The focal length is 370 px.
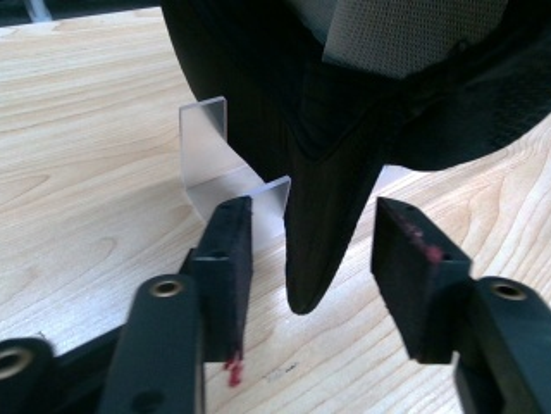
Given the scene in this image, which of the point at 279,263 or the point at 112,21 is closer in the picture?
the point at 279,263

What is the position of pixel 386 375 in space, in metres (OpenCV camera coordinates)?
(0.060, 0.091, 0.200)

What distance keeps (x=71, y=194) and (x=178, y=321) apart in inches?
7.99

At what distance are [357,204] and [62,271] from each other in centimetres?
17.9

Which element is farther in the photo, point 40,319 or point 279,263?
point 279,263

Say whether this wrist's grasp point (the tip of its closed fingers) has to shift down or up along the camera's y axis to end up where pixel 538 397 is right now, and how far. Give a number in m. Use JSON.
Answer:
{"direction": "down", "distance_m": 0.019}

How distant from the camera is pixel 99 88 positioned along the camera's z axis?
0.949 ft

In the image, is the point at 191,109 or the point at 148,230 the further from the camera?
the point at 148,230

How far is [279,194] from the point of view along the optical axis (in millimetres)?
187

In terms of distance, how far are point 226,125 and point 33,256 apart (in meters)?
0.129

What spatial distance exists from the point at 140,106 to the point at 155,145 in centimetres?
4.4

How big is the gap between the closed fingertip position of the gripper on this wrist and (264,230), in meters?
0.104

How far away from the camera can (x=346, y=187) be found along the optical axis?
90mm

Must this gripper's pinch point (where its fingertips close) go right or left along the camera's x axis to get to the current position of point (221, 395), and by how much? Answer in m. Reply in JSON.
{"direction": "left", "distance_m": 0.037}

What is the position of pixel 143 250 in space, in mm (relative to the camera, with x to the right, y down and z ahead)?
(-77, 26, 217)

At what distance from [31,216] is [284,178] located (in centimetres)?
15.3

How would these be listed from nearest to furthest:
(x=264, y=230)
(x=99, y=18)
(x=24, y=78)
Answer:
(x=264, y=230), (x=24, y=78), (x=99, y=18)

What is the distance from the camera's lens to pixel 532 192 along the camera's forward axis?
0.310 meters

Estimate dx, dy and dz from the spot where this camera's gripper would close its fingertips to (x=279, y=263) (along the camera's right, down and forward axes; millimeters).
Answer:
(-8, 28, 116)

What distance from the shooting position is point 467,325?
0.236 feet

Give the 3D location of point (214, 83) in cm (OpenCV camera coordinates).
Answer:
(-3.3, -6.6, 20.0)

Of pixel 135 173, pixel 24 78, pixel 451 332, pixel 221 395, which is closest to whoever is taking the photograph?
pixel 451 332

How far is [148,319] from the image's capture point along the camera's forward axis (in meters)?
0.063

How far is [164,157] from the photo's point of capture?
0.857 feet

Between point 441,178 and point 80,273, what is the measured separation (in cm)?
26.7

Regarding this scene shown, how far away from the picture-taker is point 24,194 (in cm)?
22.5

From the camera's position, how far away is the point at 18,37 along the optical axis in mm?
308
